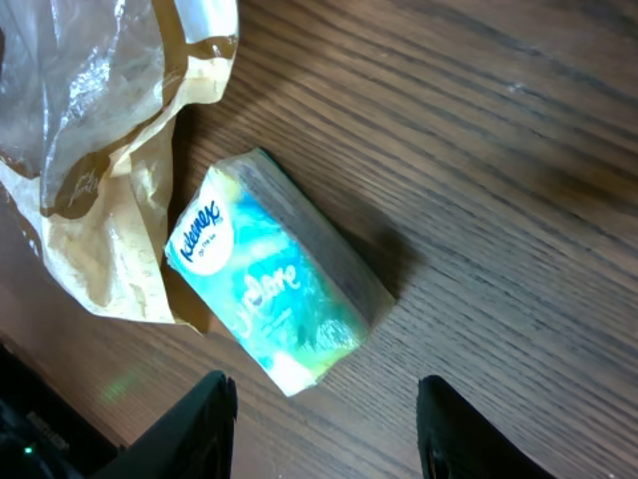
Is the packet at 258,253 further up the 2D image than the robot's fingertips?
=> yes
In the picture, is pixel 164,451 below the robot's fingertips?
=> yes
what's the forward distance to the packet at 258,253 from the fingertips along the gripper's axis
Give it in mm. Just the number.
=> 52
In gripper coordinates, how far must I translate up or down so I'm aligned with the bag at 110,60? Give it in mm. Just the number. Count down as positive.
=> -67
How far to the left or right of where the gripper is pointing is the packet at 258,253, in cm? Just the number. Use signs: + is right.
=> -2.5
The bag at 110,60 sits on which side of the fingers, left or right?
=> left
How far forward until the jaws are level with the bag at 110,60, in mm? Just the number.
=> 39
